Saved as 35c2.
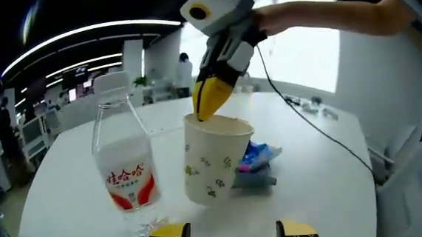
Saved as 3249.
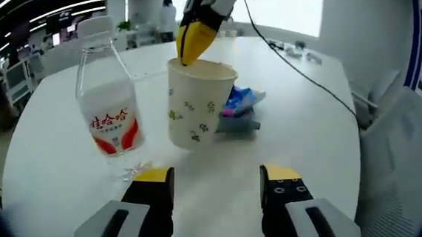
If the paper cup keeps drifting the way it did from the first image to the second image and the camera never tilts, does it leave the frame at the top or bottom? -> Top.
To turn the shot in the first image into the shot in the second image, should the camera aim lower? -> Yes.
